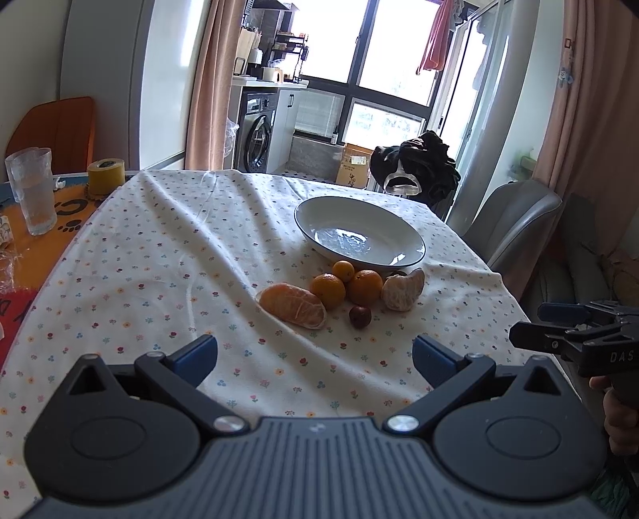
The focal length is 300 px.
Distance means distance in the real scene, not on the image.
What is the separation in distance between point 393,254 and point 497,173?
1183mm

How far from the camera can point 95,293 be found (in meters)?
0.261

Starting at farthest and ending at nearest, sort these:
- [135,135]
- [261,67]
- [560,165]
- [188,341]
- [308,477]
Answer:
[261,67], [560,165], [135,135], [188,341], [308,477]

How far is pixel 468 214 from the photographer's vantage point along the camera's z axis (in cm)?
137.3

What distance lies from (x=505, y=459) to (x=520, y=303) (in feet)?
5.249

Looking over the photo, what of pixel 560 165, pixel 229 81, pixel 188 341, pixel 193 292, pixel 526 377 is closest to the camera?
pixel 526 377

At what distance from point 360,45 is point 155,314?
2967 mm

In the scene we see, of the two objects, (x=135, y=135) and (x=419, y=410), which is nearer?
(x=419, y=410)

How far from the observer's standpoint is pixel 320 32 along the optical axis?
2275 millimetres

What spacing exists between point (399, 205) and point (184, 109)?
98.5cm

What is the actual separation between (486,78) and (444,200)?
828mm

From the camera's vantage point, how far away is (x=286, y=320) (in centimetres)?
30.5

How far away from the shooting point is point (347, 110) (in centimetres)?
264.6

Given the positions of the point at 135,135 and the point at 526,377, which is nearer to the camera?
the point at 526,377

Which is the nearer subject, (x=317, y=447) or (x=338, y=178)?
(x=317, y=447)

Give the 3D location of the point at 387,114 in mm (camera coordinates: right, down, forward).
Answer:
(707, -1502, 2605)

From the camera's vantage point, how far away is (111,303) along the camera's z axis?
0.261 m

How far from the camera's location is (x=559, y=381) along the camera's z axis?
6.2 centimetres

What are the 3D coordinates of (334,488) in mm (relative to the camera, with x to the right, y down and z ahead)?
(3, 39, 41)

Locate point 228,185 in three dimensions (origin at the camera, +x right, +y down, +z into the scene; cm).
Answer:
(-17.7, -16.4, 56.8)

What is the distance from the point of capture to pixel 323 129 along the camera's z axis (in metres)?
2.809

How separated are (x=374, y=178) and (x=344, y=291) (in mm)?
1175

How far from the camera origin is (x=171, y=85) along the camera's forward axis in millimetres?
883
